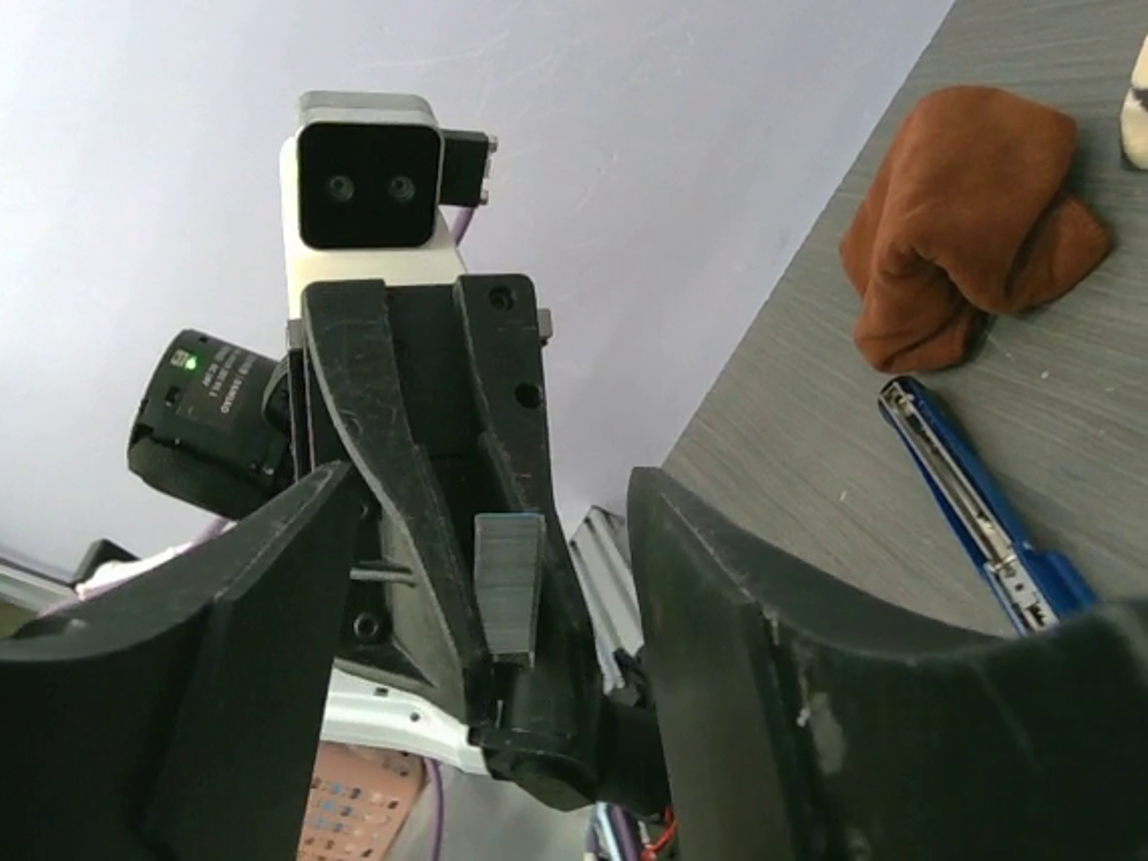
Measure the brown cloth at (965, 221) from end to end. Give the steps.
Physical span ≈ 14.8 cm
Edge pixels: (842, 259), (1061, 192)
Apparent span = sqrt((1061 - 842)^2 + (259 - 192)^2) = 229 px
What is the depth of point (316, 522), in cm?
11.8
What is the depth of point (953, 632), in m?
0.073
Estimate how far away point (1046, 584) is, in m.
0.342
